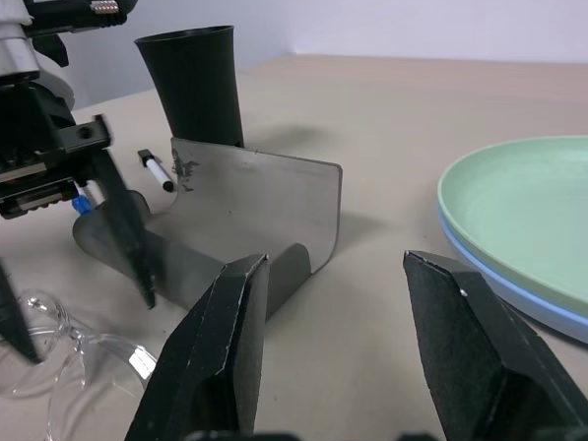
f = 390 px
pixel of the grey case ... column 252, row 201
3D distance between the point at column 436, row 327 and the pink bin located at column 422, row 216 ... pink bin not visible
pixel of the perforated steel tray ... not found
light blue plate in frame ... yes
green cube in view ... no
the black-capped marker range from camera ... 0.331m
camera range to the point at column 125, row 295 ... 0.206m
